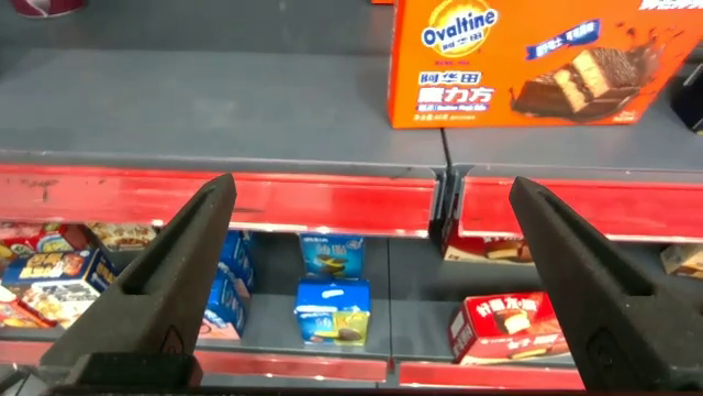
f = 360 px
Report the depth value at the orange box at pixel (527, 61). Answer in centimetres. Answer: Approximately 22.4 centimetres.
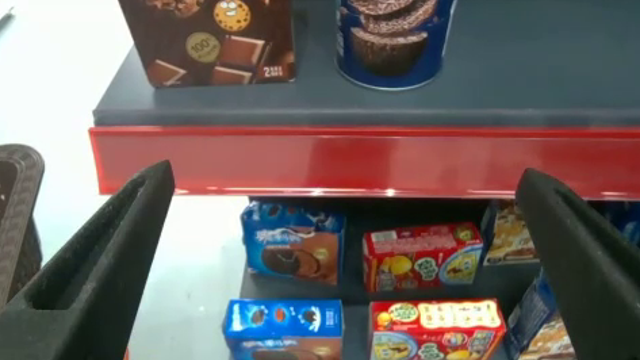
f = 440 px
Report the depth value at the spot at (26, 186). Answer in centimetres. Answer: Approximately 27.7 centimetres.
